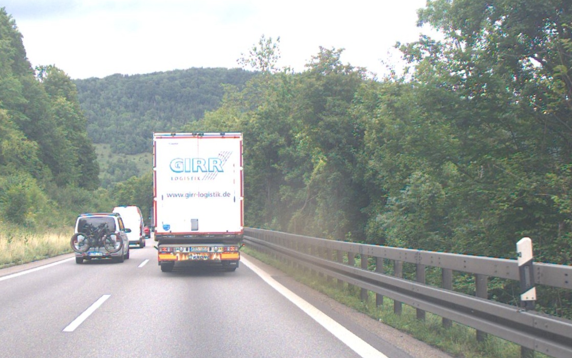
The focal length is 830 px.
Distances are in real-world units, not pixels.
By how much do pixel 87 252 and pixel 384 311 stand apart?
61.2 ft

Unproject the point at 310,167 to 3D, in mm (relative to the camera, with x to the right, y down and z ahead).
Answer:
(1643, -759, 58082)

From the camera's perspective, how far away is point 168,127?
74.3 ft

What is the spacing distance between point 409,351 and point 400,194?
2360 cm

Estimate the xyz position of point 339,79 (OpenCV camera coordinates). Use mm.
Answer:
(2870, -5066, 45307)

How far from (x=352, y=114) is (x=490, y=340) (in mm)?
32872

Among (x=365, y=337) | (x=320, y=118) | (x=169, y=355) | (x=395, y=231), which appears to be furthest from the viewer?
(x=320, y=118)

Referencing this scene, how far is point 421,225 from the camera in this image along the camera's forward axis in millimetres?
29876

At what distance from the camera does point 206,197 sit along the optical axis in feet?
74.9

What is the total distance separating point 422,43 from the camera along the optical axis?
44979mm

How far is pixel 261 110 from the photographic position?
68.3m

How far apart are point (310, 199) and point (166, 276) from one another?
32.3 meters

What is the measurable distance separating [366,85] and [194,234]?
27.3 metres

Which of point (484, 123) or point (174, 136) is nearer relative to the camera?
point (174, 136)

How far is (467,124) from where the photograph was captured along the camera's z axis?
2505 centimetres

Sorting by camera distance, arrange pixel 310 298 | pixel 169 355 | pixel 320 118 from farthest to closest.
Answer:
pixel 320 118, pixel 310 298, pixel 169 355

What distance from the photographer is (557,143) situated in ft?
81.3

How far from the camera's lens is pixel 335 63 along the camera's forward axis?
45.3m

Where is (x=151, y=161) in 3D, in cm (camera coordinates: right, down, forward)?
(-368, -47, 2263)

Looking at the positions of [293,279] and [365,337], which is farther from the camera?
[293,279]

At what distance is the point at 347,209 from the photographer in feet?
145

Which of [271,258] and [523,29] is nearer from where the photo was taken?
[523,29]

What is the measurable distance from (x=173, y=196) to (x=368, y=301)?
9.13 meters
